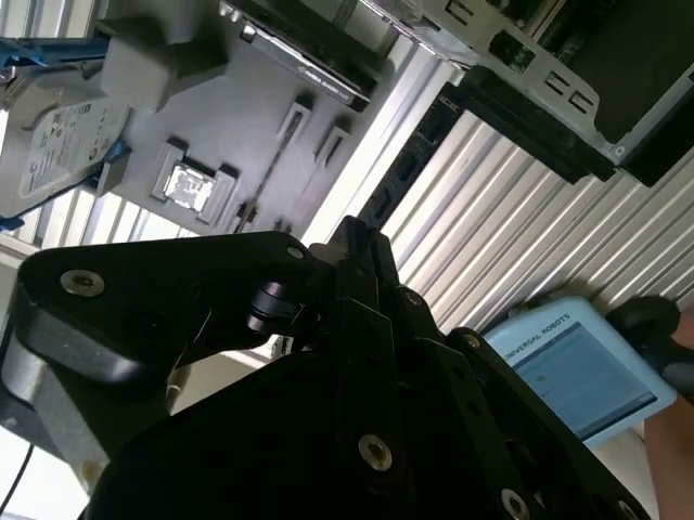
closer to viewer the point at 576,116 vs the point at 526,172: the point at 576,116
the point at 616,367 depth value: 453 millimetres
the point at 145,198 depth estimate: 383 millimetres
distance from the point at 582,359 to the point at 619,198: 170 millimetres
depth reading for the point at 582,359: 448 millimetres
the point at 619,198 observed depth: 396 millimetres
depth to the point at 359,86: 276 millimetres
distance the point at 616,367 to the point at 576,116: 368 millimetres
